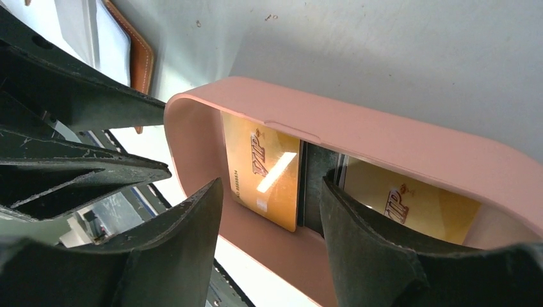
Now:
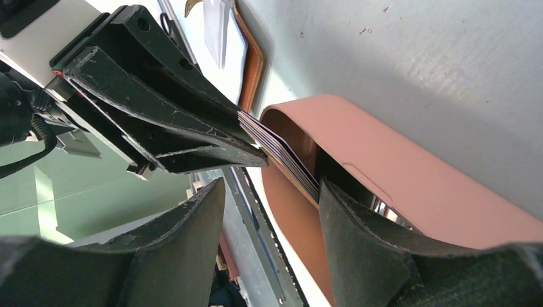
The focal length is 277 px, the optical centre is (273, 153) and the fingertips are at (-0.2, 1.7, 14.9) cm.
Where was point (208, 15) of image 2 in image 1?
[64, 5]
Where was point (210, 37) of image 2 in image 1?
[73, 33]
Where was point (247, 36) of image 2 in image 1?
[127, 27]
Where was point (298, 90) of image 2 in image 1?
[201, 83]
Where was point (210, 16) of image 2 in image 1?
[67, 7]
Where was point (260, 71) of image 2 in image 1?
[151, 67]
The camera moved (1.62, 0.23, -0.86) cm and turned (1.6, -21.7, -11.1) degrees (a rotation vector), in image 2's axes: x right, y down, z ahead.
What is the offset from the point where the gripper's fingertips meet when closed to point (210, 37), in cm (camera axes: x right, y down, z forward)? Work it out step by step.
Match in image 1: (73, 33)
Lens distortion: small, but there's too little parallax to triangulate reliably
Estimated depth ≈ 32.7 cm
Right of the camera = (x - centre x) × depth / focal length = (210 - 273) × 32.7 / 277 = -7.4 cm
Down from the camera = (y - centre y) × depth / focal length = (37 - 153) × 32.7 / 277 = -13.7 cm
From the fingertips = (right, down, depth) - fingertips = (-7.4, -13.7, 32.7) - (-0.2, 1.7, 14.9) = (-7.2, -15.4, 17.8) cm
Would the fingertips close on that exact spot? no
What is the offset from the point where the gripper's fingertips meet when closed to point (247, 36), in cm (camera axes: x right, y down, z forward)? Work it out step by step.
Match in image 1: (127, 27)
Lens distortion: small
With the camera's turn undone = (127, 27) rotated by (-1.6, 21.7, 11.1) degrees = (266, 34)
Shift in x = 266 - 247 = 19 px
Pixels from centre = 266 - 273 = -7 px
Depth = (focal length × move right - pixels from centre × move ahead) / shift = (277 × 1.62 - (-7) × (-0.86)) / 19 = (448.74 - 6.02) / 19 = 442.72 / 19 = 23.3 cm
Right of the camera ≈ -2.2 cm
Down from the camera ≈ -10.0 cm
From the fingertips = (right, down, depth) - fingertips = (-2.2, -10.0, 23.3) - (-0.2, 1.7, 14.9) = (-2.0, -11.7, 8.4) cm
Would the fingertips close on that exact spot? no
